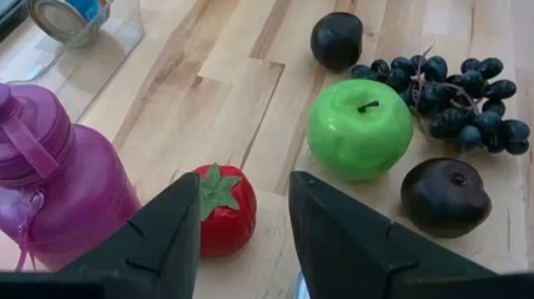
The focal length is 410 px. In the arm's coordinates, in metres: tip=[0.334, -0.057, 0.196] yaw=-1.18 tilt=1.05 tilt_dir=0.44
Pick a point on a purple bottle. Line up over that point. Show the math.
Purple bottle: pixel (45, 183)
Going straight down, the gripper lands: below the picture
Error right in the picture ≈ -0.096 m
Error up in the picture ≈ 0.044 m
Picture right, in the arm's axes = (cos(yaw), sin(yaw)) = (cos(-1.18), sin(-1.18)) = (0.381, -0.925)
Picture up, in the arm's axes = (-sin(yaw), cos(yaw)) = (0.925, 0.381)
Move = error right * picture right + error up * picture up = -0.096 * (0.381, -0.925) + 0.044 * (0.925, 0.381) = (0.004, 0.106) m
Target = tip + move = (0.334, -0.057) + (0.004, 0.106) = (0.338, 0.049) m
Length of the move = sqrt(0.004^2 + 0.106^2) = 0.106 m
Lined up before moving (within 0.02 m)? 0.106 >= 0.02, so no
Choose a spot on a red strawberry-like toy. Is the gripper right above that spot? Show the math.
Red strawberry-like toy: pixel (223, 208)
Going straight down, the gripper lands: below the picture
Error right in the picture ≈ -0.015 m
Error up in the picture ≈ 0.072 m
Picture right, in the arm's axes = (cos(yaw), sin(yaw)) = (cos(-1.18), sin(-1.18)) = (0.381, -0.925)
Picture up, in the arm's axes = (-sin(yaw), cos(yaw)) = (0.925, 0.381)
Move = error right * picture right + error up * picture up = -0.015 * (0.381, -0.925) + 0.072 * (0.925, 0.381) = (0.061, 0.041) m
Target = tip + move = (0.334, -0.057) + (0.061, 0.041) = (0.395, -0.016) m
Length of the move = sqrt(0.061^2 + 0.041^2) = 0.073 m
Lined up (within 0.02 m)? 0.073 >= 0.02, so no
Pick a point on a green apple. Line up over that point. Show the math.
Green apple: pixel (361, 128)
Going straight down, the gripper lands: below the picture
Error right in the picture ≈ 0.087 m
Error up in the picture ≈ 0.127 m
Picture right, in the arm's axes = (cos(yaw), sin(yaw)) = (cos(-1.18), sin(-1.18)) = (0.381, -0.925)
Picture up, in the arm's axes = (-sin(yaw), cos(yaw)) = (0.925, 0.381)
Move = error right * picture right + error up * picture up = 0.087 * (0.381, -0.925) + 0.127 * (0.925, 0.381) = (0.151, -0.032) m
Target = tip + move = (0.334, -0.057) + (0.151, -0.032) = (0.485, -0.089) m
Length of the move = sqrt(0.151^2 + (-0.032)^2) = 0.154 m
Lined up before moving (within 0.02 m)? 0.154 >= 0.02, so no
